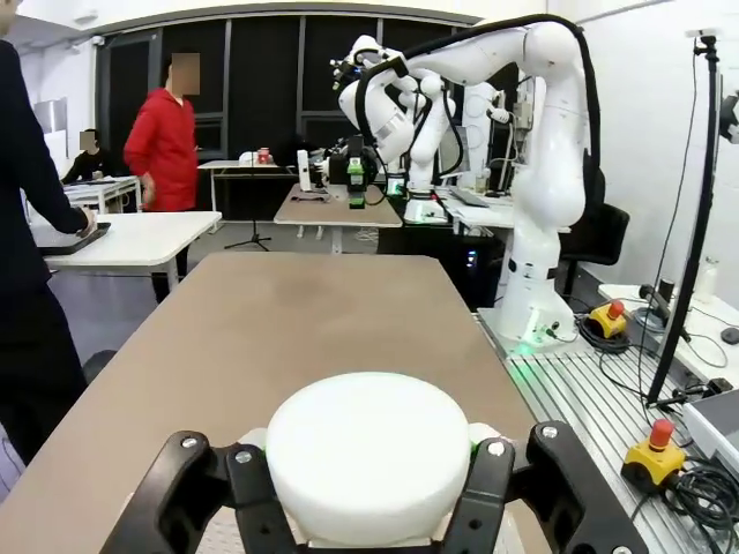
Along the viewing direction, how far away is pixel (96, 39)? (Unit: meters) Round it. 3.60 meters
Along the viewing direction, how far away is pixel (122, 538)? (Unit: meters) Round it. 0.07 meters
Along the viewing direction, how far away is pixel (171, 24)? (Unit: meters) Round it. 3.65 meters
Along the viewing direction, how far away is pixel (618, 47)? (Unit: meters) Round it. 2.74 meters
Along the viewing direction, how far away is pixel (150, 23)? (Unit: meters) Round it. 3.59 meters
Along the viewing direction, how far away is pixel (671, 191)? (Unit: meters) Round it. 2.41 meters
